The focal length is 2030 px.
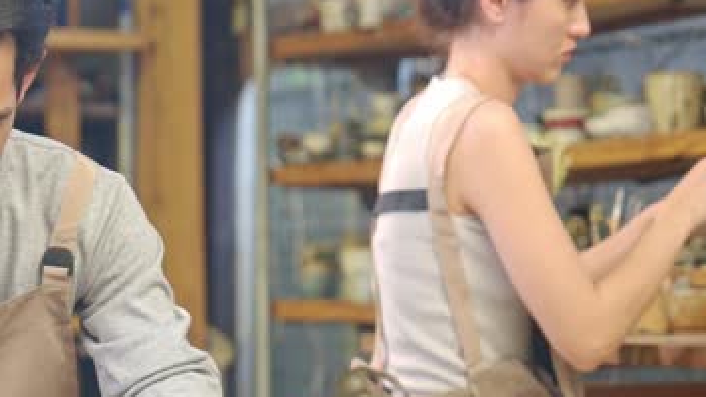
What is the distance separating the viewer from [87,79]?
258 inches

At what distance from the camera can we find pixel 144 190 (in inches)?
246

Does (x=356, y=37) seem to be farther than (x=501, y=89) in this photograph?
Yes

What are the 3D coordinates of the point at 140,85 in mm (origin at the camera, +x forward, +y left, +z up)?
(6292, 659, 350)

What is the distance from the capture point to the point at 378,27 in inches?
207

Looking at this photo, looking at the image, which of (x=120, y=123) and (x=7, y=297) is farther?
(x=120, y=123)

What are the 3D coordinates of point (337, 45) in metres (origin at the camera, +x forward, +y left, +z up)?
(5.39, 0.04, 0.40)

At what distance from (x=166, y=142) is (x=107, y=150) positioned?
17.0 inches

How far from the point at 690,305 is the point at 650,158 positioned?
35.6 inches

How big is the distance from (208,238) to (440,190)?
4.00m

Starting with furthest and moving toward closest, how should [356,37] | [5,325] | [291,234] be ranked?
[291,234] > [356,37] > [5,325]

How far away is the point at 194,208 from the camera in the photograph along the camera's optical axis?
20.3 ft

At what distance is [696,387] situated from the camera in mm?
3453

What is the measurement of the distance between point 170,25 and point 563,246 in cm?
356

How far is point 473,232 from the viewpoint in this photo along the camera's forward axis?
2949mm

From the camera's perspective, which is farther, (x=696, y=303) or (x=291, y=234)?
(x=291, y=234)

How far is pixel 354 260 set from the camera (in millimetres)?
5508

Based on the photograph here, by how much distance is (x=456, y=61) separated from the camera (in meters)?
3.13

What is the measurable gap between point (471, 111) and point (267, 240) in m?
2.79

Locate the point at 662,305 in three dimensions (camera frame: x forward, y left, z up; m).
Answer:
(3.35, -0.50, -0.17)

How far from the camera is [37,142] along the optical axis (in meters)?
2.33

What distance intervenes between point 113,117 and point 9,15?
4.51 metres

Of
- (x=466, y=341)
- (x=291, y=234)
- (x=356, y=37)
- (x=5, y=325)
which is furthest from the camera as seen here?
(x=291, y=234)
